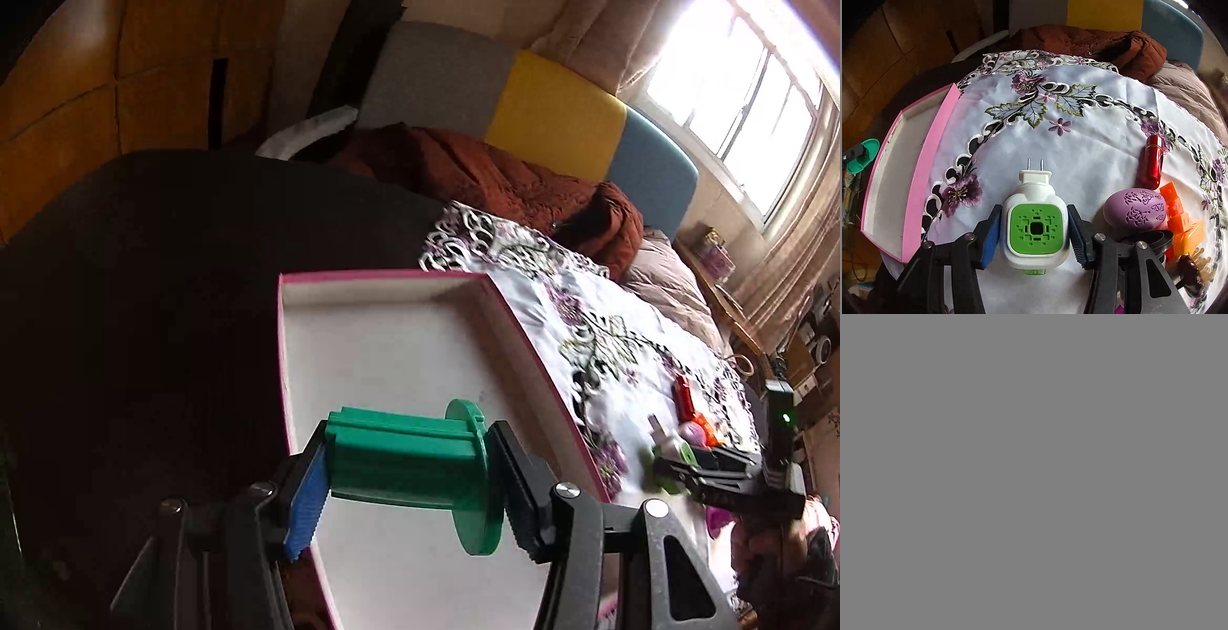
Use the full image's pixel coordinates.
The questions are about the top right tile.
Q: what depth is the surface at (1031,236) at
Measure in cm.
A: 8.8 cm.
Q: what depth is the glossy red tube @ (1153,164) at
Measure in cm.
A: 12.6 cm.
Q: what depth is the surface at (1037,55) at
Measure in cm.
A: 25.7 cm.
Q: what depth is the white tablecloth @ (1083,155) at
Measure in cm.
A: 15.7 cm.
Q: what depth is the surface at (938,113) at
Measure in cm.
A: 17.9 cm.
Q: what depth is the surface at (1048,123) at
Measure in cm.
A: 17.9 cm.
